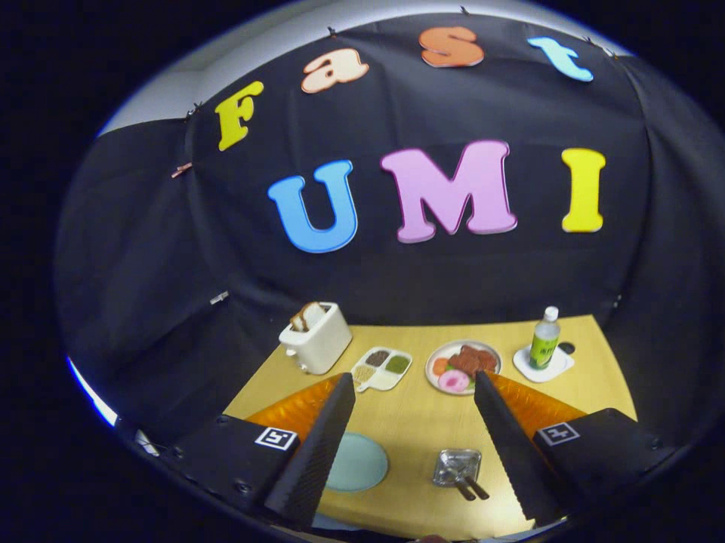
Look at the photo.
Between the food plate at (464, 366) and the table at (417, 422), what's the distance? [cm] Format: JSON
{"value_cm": 20.8}
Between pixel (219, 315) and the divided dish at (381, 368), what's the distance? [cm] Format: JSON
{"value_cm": 90.0}
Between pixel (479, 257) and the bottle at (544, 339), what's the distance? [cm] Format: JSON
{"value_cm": 37.9}
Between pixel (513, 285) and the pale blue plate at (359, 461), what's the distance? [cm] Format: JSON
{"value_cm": 75.6}
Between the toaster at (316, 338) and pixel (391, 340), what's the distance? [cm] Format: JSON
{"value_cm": 26.4}
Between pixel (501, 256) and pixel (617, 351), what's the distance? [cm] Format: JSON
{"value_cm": 78.9}
